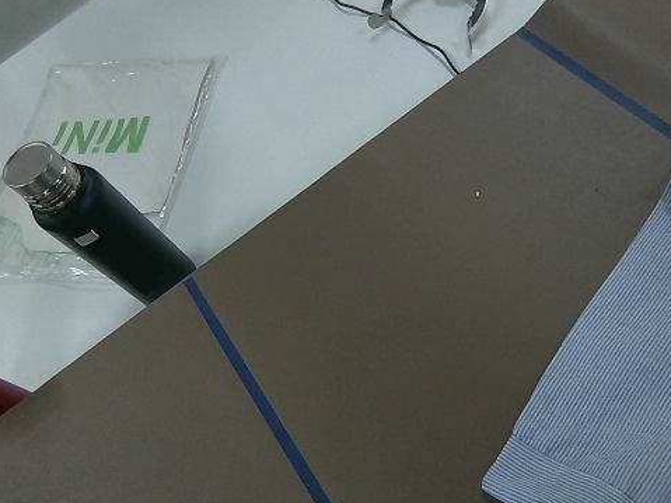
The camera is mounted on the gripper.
Input: Would you say the surface at column 398, row 338 or the surface at column 109, row 209 is farther from the camera?
a) the surface at column 109, row 209
b) the surface at column 398, row 338
Output: a)
Input: Of the surface at column 217, row 17 and the surface at column 430, row 182, which one is farther from the camera?
a) the surface at column 217, row 17
b) the surface at column 430, row 182
Output: a)
Input: If I'm looking through this camera, how far away is the surface at column 191, row 167?
a) 533 mm
b) 844 mm
Output: b)
Input: What is the distance between the surface at column 217, row 17 and the surface at column 191, row 167, measured point to point?
a) 147 mm
b) 273 mm
c) 79 mm
Output: b)
